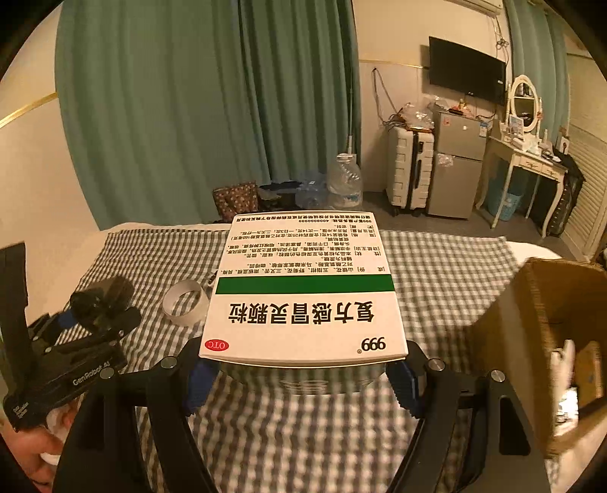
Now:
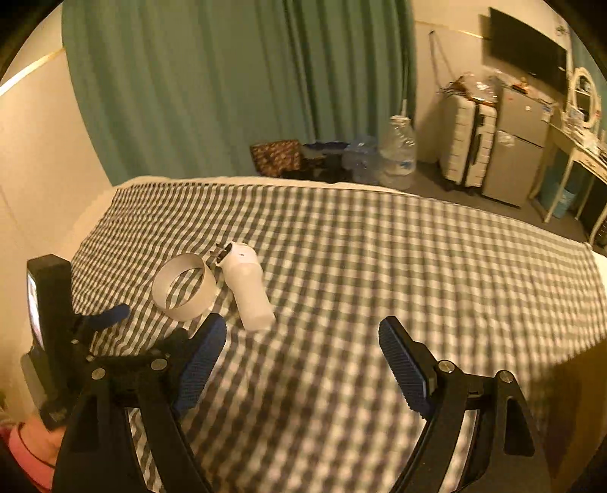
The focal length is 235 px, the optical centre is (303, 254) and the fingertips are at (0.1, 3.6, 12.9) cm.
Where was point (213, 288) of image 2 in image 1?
[206, 303]
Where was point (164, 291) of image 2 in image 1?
[170, 307]
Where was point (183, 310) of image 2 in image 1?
[186, 317]
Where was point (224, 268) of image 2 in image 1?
[213, 287]
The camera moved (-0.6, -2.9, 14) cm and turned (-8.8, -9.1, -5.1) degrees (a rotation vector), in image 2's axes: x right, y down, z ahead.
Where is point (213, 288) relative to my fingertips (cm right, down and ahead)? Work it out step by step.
Match in image 1: (206, 303)
Lens distortion: too large to triangulate
Depth ~ 23.5 cm
Right of the camera ~ -9.5 cm
Down from the camera ~ 3.6 cm
Offset = (right, down, depth) - fingertips = (-9.5, 3.6, 23.5) - (0.1, 3.6, 12.9) = (-9.6, 0.0, 10.6) cm
Would the fingertips close on that exact spot? no
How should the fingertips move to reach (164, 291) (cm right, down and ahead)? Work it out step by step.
Match in image 1: (170, 307)
Lens distortion: too large to triangulate
Depth ~ 24.1 cm
Right of the camera ~ -16.4 cm
Down from the camera ~ 4.4 cm
Offset = (right, down, depth) - fingertips = (-16.4, 4.4, 24.1) - (0.1, 3.6, 12.9) = (-16.5, 0.8, 11.2) cm
Would the fingertips close on that exact spot? no
